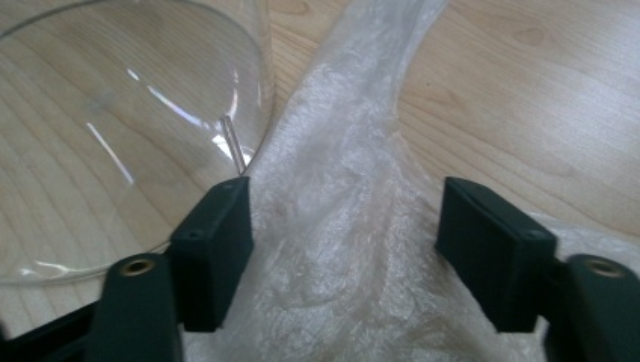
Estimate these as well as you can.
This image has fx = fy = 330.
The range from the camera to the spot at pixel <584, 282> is 5.8cm.
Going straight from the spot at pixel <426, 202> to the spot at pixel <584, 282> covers 5.7cm.
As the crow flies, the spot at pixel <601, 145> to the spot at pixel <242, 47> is 15.2cm.
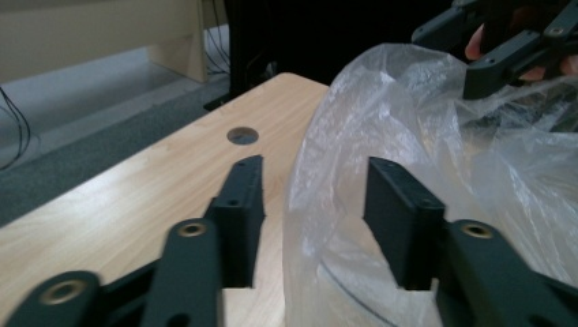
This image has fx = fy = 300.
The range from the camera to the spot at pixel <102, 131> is 146.9cm.
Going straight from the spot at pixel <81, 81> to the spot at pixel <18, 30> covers 71.3cm.
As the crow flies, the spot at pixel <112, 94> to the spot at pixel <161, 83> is 29.3cm.
